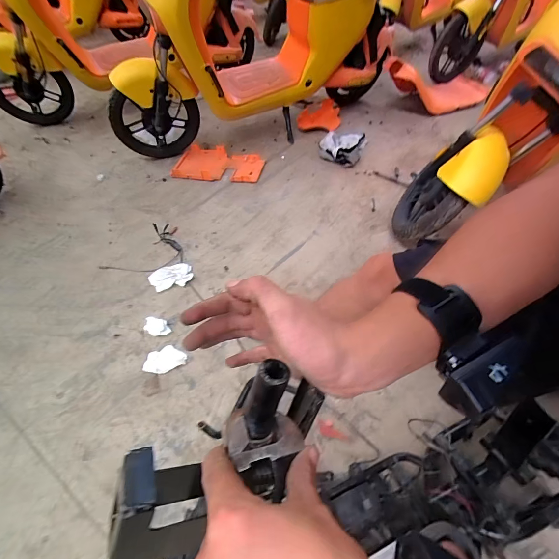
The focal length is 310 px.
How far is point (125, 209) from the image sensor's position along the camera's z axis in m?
1.269

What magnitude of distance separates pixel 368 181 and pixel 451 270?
1.260m

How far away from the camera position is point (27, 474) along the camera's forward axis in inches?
28.49

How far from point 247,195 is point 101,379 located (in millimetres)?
874

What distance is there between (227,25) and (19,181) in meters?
1.405

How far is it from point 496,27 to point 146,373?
266.3 cm

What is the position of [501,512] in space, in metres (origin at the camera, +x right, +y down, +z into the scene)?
(0.420, 0.440, 0.581)

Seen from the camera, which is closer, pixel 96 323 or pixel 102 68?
pixel 96 323

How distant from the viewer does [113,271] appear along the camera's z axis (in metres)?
1.094

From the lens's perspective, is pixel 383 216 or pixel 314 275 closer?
pixel 314 275

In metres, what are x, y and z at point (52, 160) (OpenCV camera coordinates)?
(-1.124, -0.588, 1.521)

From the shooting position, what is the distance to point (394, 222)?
3.719 feet

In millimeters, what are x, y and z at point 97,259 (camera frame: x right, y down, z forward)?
(-665, -73, 1121)

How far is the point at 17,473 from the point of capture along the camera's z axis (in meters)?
0.724

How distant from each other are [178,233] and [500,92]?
110.2 centimetres

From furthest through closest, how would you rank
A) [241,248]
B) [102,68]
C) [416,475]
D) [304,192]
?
[102,68]
[304,192]
[241,248]
[416,475]

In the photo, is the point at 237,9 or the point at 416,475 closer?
the point at 416,475

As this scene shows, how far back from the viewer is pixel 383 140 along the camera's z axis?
5.287ft

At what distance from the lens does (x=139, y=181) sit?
54.52 inches

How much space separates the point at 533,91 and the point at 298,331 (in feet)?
3.233

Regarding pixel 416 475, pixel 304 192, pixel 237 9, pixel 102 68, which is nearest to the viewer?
pixel 416 475

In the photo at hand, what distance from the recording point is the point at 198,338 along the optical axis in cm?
27.3

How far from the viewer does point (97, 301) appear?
1017mm
